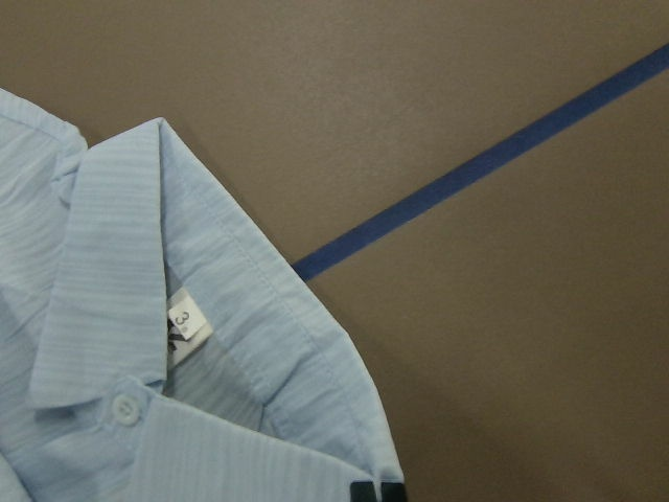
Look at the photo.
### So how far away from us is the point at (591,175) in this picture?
Maybe 8.0 in.

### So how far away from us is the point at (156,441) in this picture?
Maybe 6.8 in.

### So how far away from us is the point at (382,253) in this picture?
Maybe 8.1 in.

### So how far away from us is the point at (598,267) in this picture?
Maybe 7.6 in.

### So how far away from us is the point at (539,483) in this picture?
Maybe 6.8 in.

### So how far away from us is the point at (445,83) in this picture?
Maybe 8.9 in.

